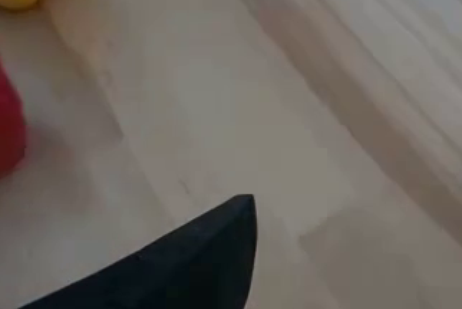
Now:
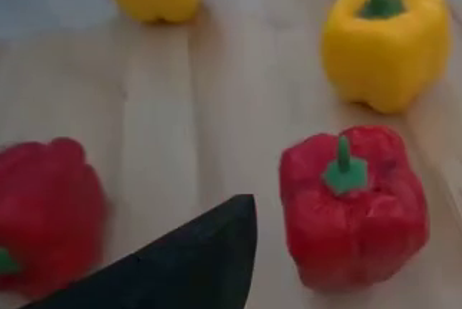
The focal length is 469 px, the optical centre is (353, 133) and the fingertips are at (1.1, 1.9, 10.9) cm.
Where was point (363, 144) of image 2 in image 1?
out of view
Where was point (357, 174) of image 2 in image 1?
out of view
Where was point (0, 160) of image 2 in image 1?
out of view
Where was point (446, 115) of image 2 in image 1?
[91, 3]
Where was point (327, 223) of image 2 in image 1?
out of view
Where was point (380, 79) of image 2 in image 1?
out of view
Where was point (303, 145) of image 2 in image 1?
out of view
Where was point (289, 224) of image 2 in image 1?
out of view
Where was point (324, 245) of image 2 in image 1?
out of view
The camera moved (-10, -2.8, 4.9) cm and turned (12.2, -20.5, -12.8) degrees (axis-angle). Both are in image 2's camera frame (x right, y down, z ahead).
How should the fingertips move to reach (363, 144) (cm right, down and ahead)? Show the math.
Same point in image 1: out of view, so can't triangulate
Depth ≈ 21.0 cm
Right of the camera = (x - centre x) * depth / focal length = (363 - 353) * 21.0 / 469 = 0.4 cm
Down from the camera = (y - centre y) * depth / focal length = (144 - 133) * 21.0 / 469 = 0.5 cm
From the fingertips = (right, down, depth) - fingertips = (0.4, 0.5, 21.0) - (1.1, 1.9, 10.9) = (-0.7, -1.4, 10.1) cm
Between the fingers? no
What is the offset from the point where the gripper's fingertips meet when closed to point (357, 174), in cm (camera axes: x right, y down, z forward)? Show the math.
Same point in image 1: out of view, so can't triangulate
Depth ≈ 19.9 cm
Right of the camera = (x - centre x) * depth / focal length = (357 - 353) * 19.9 / 469 = 0.2 cm
Down from the camera = (y - centre y) * depth / focal length = (174 - 133) * 19.9 / 469 = 1.7 cm
From the fingertips = (right, down, depth) - fingertips = (0.2, 1.7, 19.9) - (1.1, 1.9, 10.9) = (-0.9, -0.2, 9.0) cm
Between the fingers? no
